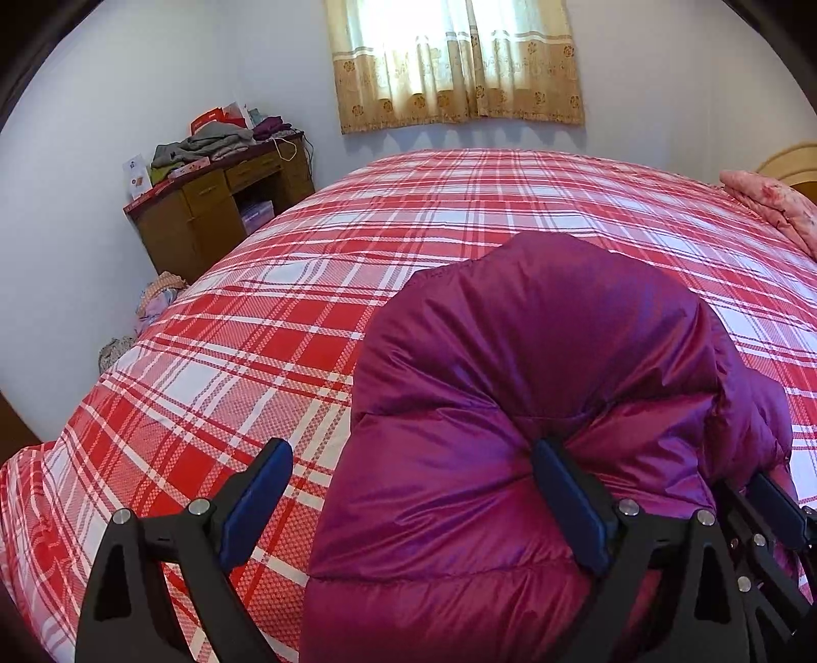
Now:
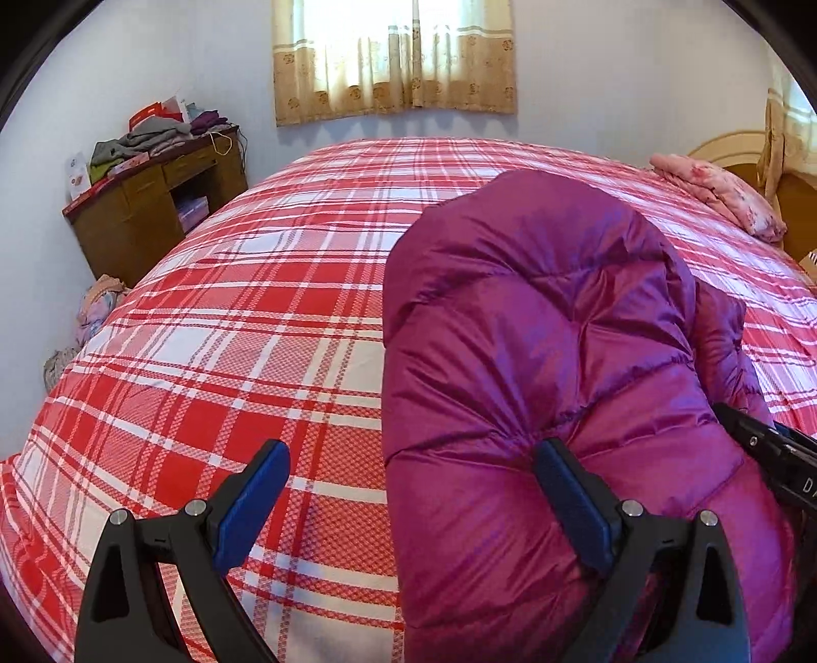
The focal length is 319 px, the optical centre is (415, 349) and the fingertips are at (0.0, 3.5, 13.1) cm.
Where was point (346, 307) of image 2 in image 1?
[349, 362]
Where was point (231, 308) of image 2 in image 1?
[240, 348]
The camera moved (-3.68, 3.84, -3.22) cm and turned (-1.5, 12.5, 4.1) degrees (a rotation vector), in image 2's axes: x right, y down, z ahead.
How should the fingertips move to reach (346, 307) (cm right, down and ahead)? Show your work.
Same point in image 1: (349, 362)
Lens distortion: small
Without the rotation = (349, 362) rotated by (1.5, -12.5, -4.1) degrees = (273, 362)
Shift in x = 273 - 346 = -73 px
Pixels from centre = 273 - 415 = -142 px
Depth = (focal length × move right - pixels from centre × move ahead) / shift = (319 × (-3.68) - (-142) × (-3.22)) / (-73) = (-1173.92 - 457.24) / (-73) = -1631.16 / (-73) = 22.3 cm
Right of the camera = (x - centre x) × depth / focal length = (346 - 415) × 22.3 / 319 = -4.8 cm
Down from the camera = (y - centre y) × depth / focal length = (307 - 349) × 22.3 / 319 = -2.9 cm
From the fingertips = (right, down, depth) - fingertips = (-4.8, -2.9, 22.3) - (0.0, 3.5, 13.1) = (-4.8, -6.4, 9.2) cm
If I closed now, would that point be between the fingertips? no
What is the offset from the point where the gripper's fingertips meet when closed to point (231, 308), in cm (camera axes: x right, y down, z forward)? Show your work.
Same point in image 1: (240, 348)
Lens distortion: large, but it has little effect on this depth
Without the rotation = (240, 348) rotated by (1.5, -12.5, -4.1) degrees = (135, 356)
Shift in x = 135 - 231 = -96 px
Pixels from centre = 135 - 415 = -280 px
Depth = (focal length × move right - pixels from centre × move ahead) / shift = (319 × (-3.68) - (-280) × (-3.22)) / (-96) = (-1173.92 - 901.6) / (-96) = -2075.52 / (-96) = 21.6 cm
Right of the camera ≈ -14.3 cm
Down from the camera ≈ -3.2 cm
From the fingertips = (right, down, depth) - fingertips = (-14.3, -3.2, 21.6) - (0.0, 3.5, 13.1) = (-14.3, -6.7, 8.5) cm
If I closed now, would that point be between the fingertips? no
